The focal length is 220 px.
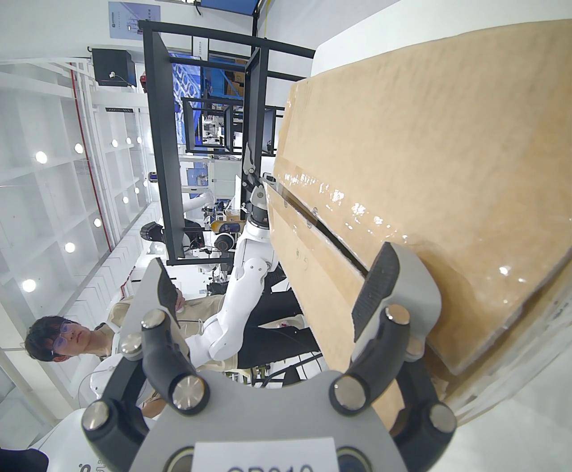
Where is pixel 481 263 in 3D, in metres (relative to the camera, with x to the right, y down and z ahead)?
(0.071, 0.010, 0.072)

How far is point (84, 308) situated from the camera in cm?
404.9

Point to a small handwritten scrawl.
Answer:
(299, 256)

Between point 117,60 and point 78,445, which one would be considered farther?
point 117,60

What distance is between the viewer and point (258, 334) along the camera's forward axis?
971 mm

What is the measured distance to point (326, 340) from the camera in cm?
17.9

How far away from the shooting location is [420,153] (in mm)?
96

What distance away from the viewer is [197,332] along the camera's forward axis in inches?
37.63

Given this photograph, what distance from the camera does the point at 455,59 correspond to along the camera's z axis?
79 mm

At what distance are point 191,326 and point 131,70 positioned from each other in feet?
14.433

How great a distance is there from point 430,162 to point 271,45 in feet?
2.668

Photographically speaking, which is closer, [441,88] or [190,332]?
[441,88]

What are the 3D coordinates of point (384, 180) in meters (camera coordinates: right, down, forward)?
(0.057, -0.029, 0.116)

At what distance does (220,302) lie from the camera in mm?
994

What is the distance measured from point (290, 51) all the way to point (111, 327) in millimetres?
1266

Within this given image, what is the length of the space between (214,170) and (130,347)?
12.382 ft

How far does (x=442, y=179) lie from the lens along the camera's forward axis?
0.086 m

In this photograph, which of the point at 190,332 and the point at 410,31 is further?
the point at 190,332
